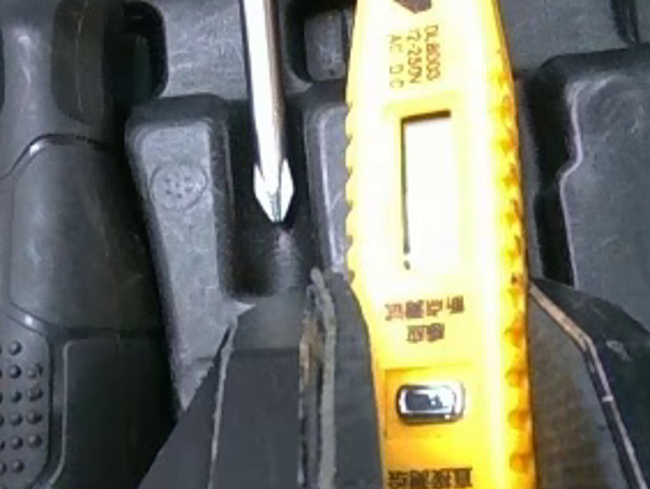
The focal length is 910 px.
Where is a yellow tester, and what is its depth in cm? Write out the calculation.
Location: (411, 160)
Edges: (351, 198), (519, 188)
Span in the image = √((519 - 351)² + (198 - 188)²) = 168 px
Physical span ≈ 1.8 cm
Depth = focal length · physical span / span in the image = 910 · 1.8 / 168 = 9.8 cm
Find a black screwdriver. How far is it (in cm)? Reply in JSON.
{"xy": [38, 390], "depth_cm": 9.5}
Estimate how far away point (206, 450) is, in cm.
6.8
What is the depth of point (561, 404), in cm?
8.0
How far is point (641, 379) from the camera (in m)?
0.072
